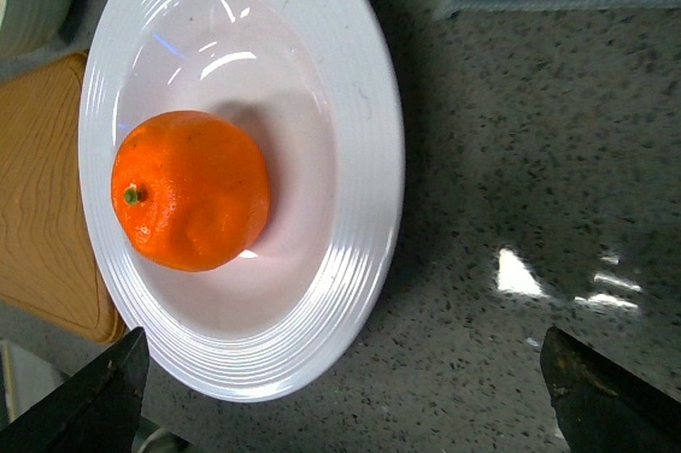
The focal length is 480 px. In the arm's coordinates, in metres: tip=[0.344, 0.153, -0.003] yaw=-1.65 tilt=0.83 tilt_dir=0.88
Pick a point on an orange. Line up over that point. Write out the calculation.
Orange: at (189, 178)
Going straight down, the gripper lands at: (497, 280)
Gap right in the picture ≈ -0.103 m
Gap up in the picture ≈ 0.036 m
Picture right, in the arm's axes = (cos(yaw), sin(yaw)) = (cos(-1.65), sin(-1.65)) = (-0.079, -0.997)
Picture up, in the arm's axes = (-sin(yaw), cos(yaw)) = (0.997, -0.079)
Move = gap right × picture right + gap up × picture up = -0.103 × (-0.079, -0.997) + 0.036 × (0.997, -0.079) = (0.044, 0.100) m
Goal = tip + move = (0.344, 0.153) + (0.044, 0.100) = (0.388, 0.253) m
Length of the move = √(0.044² + 0.100²) = 0.109 m
Lined up before the move (within 0.02 m)? 0.109 ≥ 0.02, so no
